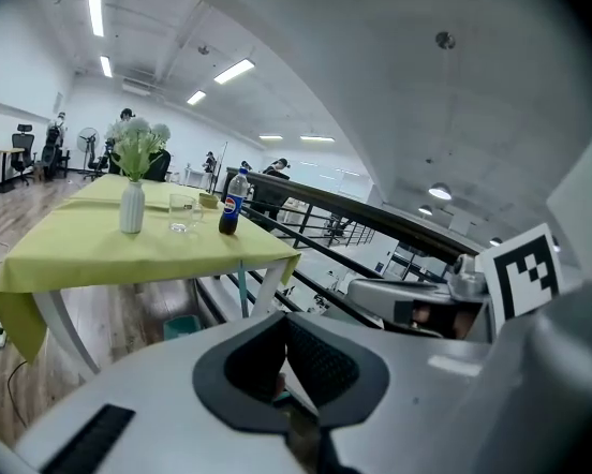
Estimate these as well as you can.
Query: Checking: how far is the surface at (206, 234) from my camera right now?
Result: 47 centimetres.
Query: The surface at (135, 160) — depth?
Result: 25 centimetres.
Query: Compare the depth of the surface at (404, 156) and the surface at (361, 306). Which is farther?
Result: The surface at (404, 156).
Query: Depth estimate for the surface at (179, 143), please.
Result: 400 centimetres.
